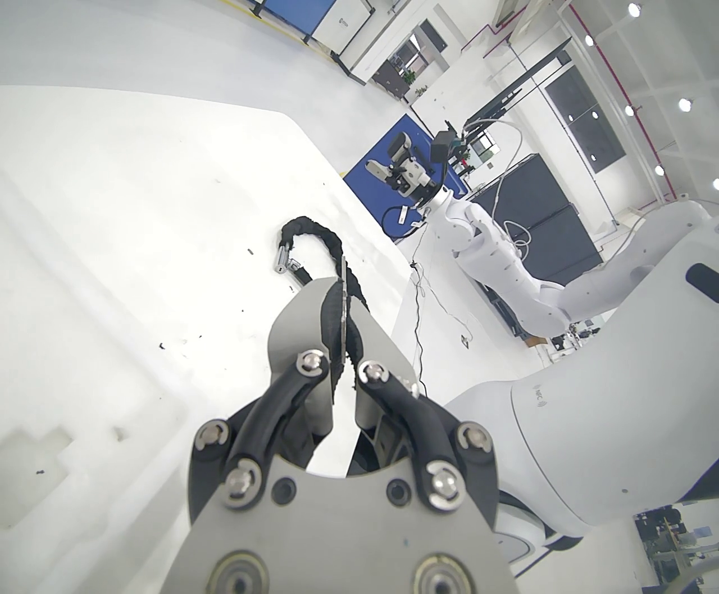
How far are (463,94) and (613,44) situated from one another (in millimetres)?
2401

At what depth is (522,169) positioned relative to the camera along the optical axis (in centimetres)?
349.1

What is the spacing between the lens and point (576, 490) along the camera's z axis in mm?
301

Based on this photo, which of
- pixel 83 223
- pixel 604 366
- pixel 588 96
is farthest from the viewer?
pixel 588 96

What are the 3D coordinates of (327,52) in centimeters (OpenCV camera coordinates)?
(-28.3, -440.3, 454.3)

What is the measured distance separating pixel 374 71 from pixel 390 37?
57.2 centimetres

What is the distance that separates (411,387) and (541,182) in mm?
4490

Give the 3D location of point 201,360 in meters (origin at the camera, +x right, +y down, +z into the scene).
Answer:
(-0.145, 0.061, 0.271)

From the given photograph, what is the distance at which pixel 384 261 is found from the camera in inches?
28.49

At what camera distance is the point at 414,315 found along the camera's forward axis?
2.226 meters

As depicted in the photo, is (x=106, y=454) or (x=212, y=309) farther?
(x=212, y=309)

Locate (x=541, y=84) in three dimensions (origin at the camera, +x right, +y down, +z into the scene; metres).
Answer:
(3.278, -3.587, 4.136)

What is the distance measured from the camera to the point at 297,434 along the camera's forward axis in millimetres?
83

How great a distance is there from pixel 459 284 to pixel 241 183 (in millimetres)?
3691

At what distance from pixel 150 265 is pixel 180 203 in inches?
4.49

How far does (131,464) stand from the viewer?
16.7 cm

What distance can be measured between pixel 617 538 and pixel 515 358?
220.9 cm

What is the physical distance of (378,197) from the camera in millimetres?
1260

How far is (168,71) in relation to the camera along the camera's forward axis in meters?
1.447

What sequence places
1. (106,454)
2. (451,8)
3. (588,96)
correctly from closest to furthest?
(106,454) < (588,96) < (451,8)

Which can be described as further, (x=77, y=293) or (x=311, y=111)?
(x=311, y=111)

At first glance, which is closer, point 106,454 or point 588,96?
point 106,454

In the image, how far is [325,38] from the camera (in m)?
4.220
